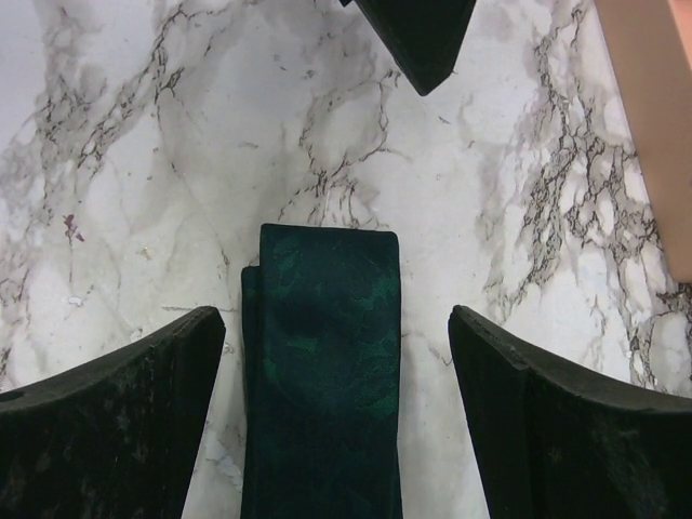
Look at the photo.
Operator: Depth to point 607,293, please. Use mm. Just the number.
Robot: 213
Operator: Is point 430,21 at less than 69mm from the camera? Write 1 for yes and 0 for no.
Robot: 0
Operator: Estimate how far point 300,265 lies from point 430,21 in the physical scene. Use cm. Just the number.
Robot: 8.5
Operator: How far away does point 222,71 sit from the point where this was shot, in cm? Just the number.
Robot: 21.8
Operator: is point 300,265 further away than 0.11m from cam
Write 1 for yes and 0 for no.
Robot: 1
